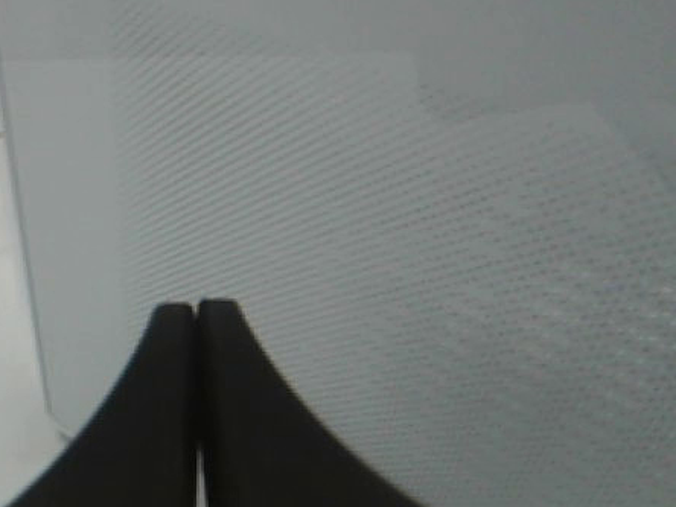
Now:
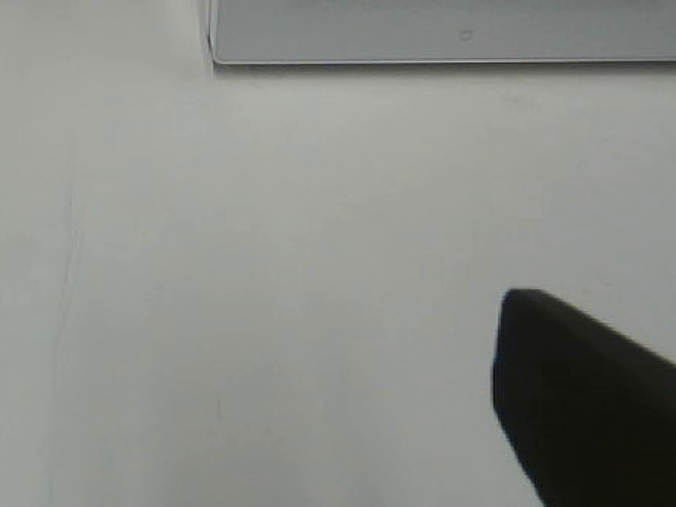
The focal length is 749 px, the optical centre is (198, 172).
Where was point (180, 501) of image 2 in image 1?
out of view
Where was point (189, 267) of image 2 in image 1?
out of view
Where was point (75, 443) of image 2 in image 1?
out of view
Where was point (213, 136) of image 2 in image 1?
out of view
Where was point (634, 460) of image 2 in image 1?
on the gripper
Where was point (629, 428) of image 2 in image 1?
on the gripper
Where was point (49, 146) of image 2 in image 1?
out of view
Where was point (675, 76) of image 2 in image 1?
out of view
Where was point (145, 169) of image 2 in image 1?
out of view
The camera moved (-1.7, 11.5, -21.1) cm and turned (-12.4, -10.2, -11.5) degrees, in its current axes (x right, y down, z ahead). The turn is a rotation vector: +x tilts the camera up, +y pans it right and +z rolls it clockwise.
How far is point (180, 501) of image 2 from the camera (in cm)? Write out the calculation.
In image 1: out of view, so can't triangulate
Depth ≈ 35.0 cm
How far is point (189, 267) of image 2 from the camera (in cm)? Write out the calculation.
In image 1: out of view, so can't triangulate
Depth ≈ 43.9 cm
